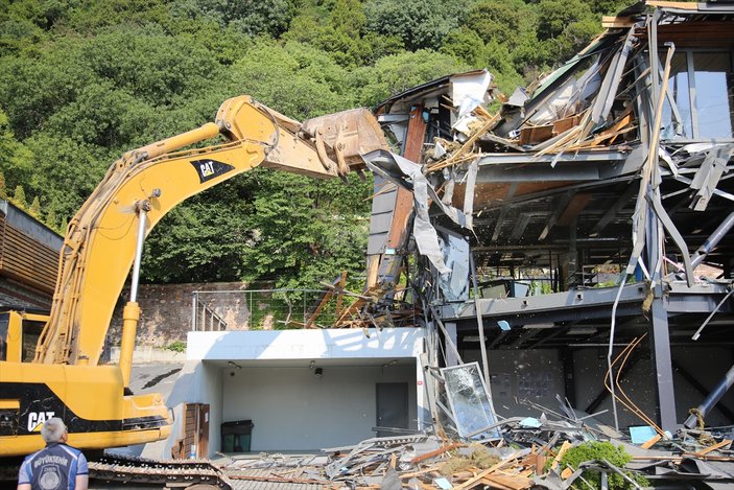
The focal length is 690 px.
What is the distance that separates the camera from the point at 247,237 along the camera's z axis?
29.4 m

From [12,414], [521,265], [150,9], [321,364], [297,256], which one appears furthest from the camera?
[150,9]

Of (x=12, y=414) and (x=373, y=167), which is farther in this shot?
(x=373, y=167)

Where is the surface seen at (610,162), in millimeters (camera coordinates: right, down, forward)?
(4742, -1608, 13359)

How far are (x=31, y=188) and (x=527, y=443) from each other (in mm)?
25505

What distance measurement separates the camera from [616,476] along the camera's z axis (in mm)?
9641

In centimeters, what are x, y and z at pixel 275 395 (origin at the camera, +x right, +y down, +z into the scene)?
(-270, 441, 2011)

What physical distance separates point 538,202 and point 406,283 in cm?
445

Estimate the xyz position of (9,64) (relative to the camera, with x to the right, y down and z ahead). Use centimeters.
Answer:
(-1802, -912, 3459)

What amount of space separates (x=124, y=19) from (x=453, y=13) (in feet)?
81.5

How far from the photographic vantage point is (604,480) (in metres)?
9.62

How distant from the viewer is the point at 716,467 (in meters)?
9.88

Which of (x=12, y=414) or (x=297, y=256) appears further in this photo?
(x=297, y=256)

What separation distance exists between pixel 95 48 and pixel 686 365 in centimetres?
3016

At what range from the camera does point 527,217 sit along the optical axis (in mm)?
16562

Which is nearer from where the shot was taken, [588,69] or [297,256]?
[588,69]

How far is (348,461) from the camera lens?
37.8 ft

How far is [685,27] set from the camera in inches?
520

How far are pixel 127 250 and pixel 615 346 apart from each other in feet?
45.2

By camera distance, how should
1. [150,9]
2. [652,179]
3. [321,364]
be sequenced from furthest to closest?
[150,9] → [321,364] → [652,179]

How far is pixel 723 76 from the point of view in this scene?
1369cm

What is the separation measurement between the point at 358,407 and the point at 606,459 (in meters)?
11.2

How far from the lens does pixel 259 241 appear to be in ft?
95.0
